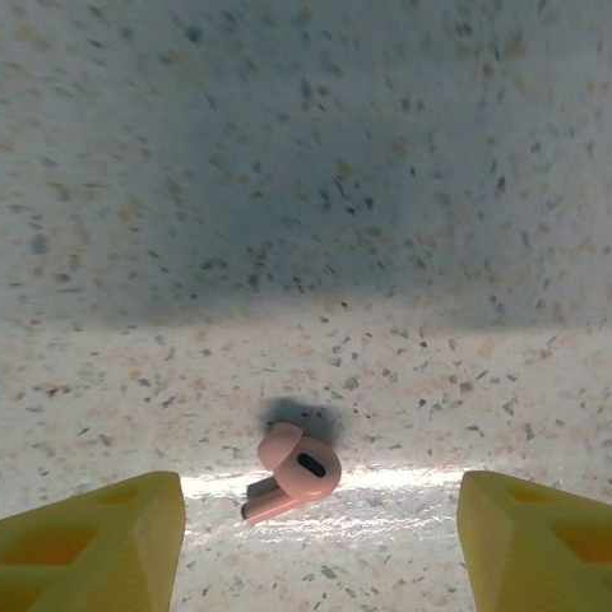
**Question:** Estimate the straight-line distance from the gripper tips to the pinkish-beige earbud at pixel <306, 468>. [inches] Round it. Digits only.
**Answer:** 1

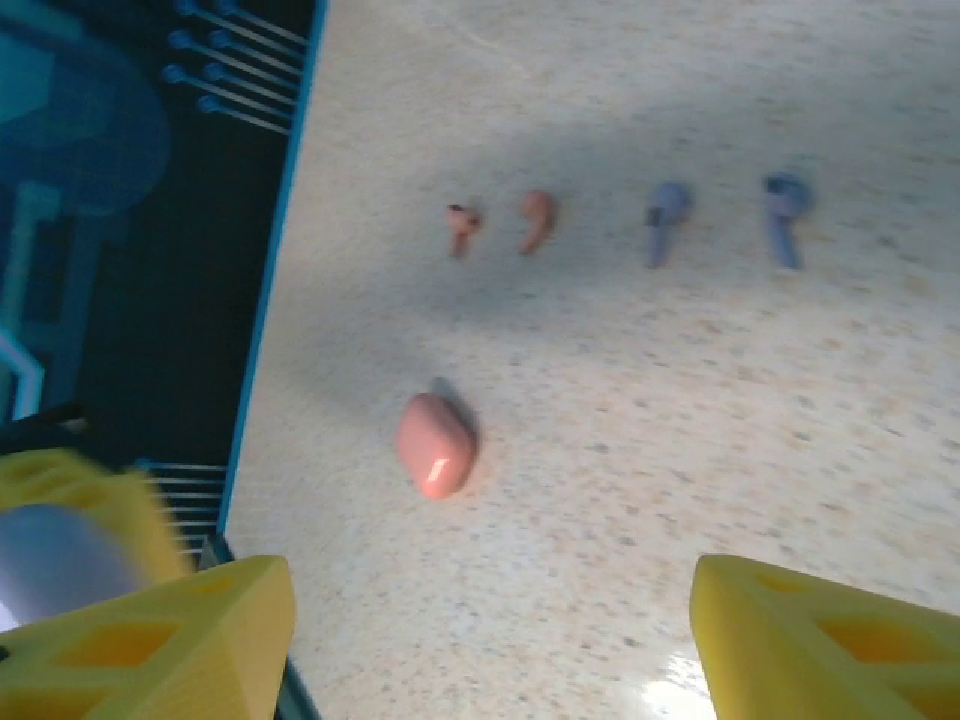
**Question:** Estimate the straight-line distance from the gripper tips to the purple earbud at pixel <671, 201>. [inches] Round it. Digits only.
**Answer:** 7

